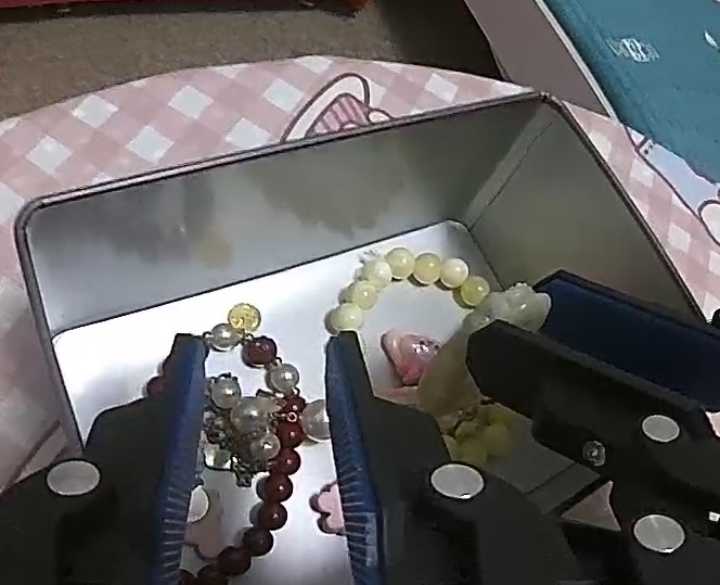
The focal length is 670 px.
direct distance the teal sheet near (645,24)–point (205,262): 38.1 in.
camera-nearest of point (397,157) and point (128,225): Point (128,225).
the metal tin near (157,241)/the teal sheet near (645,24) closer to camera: The metal tin.
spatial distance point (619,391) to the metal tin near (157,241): 4.1 in.
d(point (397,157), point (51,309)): 3.8 in.
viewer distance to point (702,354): 5.3 in.
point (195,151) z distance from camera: 8.5 in.
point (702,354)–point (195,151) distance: 6.5 in.
